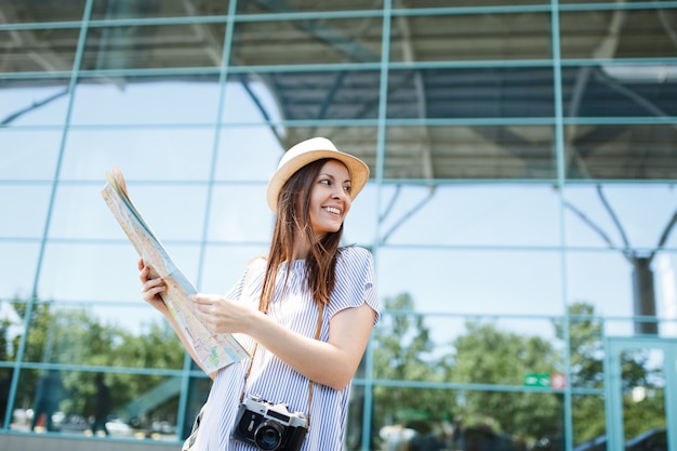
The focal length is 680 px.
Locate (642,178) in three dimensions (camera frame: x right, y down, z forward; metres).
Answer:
(4.97, -0.76, 11.02)

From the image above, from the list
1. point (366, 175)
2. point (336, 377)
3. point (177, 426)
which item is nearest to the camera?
point (336, 377)

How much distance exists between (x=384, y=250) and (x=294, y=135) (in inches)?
102

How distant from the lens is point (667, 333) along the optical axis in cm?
995

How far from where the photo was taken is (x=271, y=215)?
11.6 m

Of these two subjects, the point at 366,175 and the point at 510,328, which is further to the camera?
the point at 510,328

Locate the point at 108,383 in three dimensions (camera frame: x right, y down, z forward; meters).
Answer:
(-3.63, 2.50, 10.67)

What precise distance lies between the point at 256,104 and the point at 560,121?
17.0 ft

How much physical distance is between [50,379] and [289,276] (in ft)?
33.7

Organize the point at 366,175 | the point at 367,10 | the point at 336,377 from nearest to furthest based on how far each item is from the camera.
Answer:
the point at 336,377
the point at 366,175
the point at 367,10

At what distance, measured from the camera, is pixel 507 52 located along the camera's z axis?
1163cm

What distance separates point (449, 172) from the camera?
452 inches

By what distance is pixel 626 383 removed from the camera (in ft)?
32.3

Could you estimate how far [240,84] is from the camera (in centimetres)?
1195

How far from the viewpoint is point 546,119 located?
11.2 m

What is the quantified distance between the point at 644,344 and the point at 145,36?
32.9 ft

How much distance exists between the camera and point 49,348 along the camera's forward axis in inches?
432

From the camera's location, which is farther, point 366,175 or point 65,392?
point 65,392

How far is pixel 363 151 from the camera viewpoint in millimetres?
11469

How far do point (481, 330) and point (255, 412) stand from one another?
963 cm

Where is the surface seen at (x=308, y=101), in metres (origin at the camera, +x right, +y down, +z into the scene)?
(-0.52, -2.17, 11.80)

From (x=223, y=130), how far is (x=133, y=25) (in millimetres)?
2934
